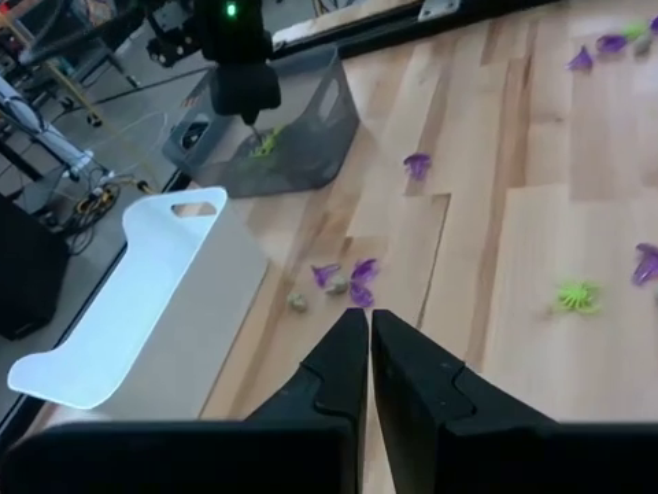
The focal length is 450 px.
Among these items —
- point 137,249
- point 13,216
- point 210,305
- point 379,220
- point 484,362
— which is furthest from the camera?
point 13,216

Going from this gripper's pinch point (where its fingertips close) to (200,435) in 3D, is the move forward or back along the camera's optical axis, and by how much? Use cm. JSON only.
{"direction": "back", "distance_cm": 7.5}

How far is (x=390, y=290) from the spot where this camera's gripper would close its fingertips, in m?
0.226

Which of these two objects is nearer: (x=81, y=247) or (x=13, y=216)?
(x=13, y=216)

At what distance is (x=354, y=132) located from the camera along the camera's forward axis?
0.484m

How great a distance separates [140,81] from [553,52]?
4.482 metres

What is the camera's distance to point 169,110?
11.112ft

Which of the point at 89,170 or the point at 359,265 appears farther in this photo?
the point at 89,170

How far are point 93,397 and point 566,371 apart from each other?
1.221 feet

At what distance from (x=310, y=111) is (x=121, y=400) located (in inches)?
10.91

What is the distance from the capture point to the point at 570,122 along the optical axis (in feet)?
1.175

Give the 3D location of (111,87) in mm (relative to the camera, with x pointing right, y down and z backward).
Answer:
(-2179, -1603, -4438)

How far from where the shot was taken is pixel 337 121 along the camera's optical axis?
17.74 inches

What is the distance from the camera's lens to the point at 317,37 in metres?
0.667

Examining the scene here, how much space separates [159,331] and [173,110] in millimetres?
3397

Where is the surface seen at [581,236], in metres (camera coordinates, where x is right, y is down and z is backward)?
(0.167, -0.007, -0.291)

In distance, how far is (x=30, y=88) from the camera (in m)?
3.895

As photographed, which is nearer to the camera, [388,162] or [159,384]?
[159,384]

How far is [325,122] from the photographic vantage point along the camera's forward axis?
0.427 meters

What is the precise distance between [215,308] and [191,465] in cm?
32.5

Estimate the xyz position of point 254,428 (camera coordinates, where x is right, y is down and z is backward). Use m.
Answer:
(-0.006, 0.014, -0.035)

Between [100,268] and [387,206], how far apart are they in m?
2.307

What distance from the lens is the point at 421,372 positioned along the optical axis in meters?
0.072

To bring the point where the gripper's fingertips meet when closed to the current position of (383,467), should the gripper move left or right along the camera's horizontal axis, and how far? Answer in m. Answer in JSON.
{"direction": "right", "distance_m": 0.021}

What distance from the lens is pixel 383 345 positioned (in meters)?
0.086

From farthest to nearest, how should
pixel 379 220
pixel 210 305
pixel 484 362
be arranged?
1. pixel 379 220
2. pixel 210 305
3. pixel 484 362

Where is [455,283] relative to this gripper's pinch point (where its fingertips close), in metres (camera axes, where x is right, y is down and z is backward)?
(0.079, 0.005, -0.201)
